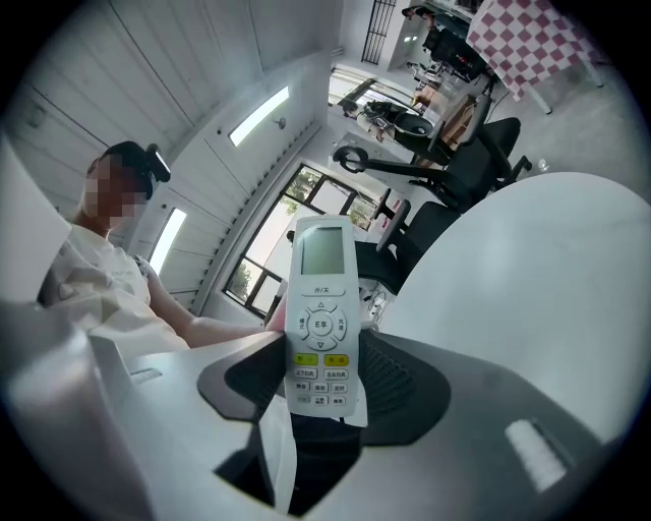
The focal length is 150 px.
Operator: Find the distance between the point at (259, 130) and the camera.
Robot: 2.08 meters
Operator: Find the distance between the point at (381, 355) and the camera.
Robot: 0.06 meters
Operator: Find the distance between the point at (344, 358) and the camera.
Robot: 0.08 meters
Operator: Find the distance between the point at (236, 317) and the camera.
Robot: 2.83 meters
